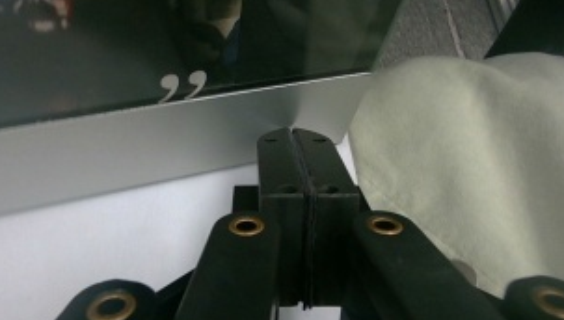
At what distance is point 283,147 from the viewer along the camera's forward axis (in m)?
0.107

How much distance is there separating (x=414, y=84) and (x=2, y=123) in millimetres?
177

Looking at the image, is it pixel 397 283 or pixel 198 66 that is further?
pixel 198 66

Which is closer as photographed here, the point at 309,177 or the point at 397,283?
the point at 397,283

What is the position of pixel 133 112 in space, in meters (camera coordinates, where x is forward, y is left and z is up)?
(0.117, 0.044, 0.014)

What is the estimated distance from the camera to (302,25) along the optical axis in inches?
4.37

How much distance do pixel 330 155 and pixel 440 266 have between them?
42 millimetres

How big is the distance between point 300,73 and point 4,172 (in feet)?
0.309

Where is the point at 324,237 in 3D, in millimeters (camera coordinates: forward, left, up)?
(86, -9, -16)

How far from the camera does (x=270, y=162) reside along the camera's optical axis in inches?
3.83

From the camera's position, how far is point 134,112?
11.8cm

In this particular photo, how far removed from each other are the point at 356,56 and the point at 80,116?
0.274ft

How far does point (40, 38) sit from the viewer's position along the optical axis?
91 mm

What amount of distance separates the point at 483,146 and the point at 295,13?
123 millimetres

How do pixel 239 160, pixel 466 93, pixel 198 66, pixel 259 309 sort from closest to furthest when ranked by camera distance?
pixel 259 309, pixel 198 66, pixel 239 160, pixel 466 93

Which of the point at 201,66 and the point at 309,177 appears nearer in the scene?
the point at 309,177

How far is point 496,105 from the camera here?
0.663ft

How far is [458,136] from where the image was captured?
7.44 inches

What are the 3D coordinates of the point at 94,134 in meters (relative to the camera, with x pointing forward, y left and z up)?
(0.119, 0.057, 0.008)

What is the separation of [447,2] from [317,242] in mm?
1263

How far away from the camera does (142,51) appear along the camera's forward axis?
0.102m

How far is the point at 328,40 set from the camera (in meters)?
0.119

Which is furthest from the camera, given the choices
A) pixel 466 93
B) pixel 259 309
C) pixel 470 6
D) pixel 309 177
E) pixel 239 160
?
pixel 470 6
